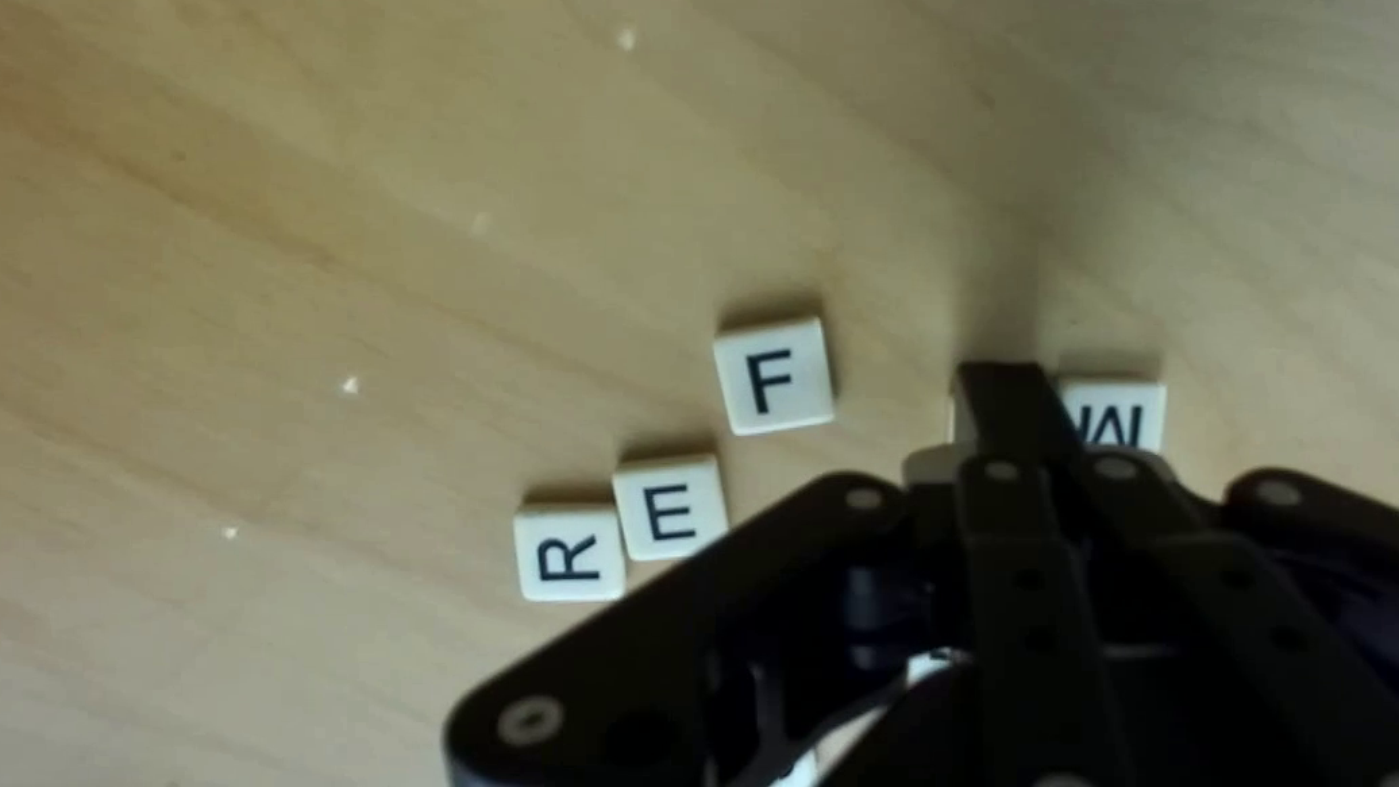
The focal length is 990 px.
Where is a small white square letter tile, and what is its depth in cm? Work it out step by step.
Location: (567, 535)
Edges: (516, 554), (623, 551)
Size in the image = √((623 - 516)² + (554 - 551)²) = 107 px
Actual size ≈ 2.0 cm
Distance from the camera = focal length × actual size / size in the image = 990 × 2.0 / 107 = 18.5 cm
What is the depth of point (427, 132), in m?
0.161
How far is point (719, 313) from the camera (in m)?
0.172
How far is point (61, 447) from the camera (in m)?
0.180
